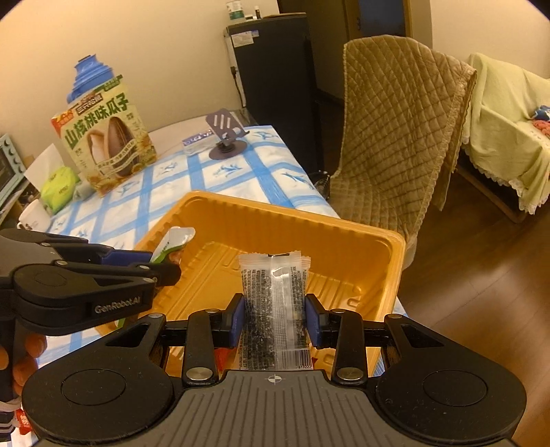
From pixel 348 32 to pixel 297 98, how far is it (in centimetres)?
180.3

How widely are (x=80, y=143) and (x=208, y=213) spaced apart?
40.7 cm

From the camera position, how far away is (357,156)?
2.694 feet

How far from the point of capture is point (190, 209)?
32.3 cm

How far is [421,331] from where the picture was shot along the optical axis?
0.07 metres

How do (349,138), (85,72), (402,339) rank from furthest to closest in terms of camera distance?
(349,138)
(85,72)
(402,339)

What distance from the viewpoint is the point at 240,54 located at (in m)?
0.74

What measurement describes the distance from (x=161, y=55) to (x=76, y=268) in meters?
1.20

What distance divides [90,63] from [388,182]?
36.79 inches

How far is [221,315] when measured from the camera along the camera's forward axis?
0.319 ft

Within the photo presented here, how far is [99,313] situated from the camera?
0.10 meters

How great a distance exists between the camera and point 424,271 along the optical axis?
1.07 m

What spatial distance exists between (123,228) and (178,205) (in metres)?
0.19

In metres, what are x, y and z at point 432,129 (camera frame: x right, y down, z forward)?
(0.375, -0.257, 0.487)

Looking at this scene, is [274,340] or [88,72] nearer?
[274,340]

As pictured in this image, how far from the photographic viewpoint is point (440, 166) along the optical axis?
53.3cm

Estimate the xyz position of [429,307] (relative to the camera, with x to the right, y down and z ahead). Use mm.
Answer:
(678, 306, 951)

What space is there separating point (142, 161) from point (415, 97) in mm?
701

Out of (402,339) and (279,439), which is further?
(402,339)

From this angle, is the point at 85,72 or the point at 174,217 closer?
the point at 174,217

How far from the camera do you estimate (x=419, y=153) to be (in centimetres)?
55.7

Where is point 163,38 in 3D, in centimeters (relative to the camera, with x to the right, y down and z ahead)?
(-49.6, -89.0, 81.0)

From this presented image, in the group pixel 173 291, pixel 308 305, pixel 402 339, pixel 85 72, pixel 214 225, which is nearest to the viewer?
pixel 402 339
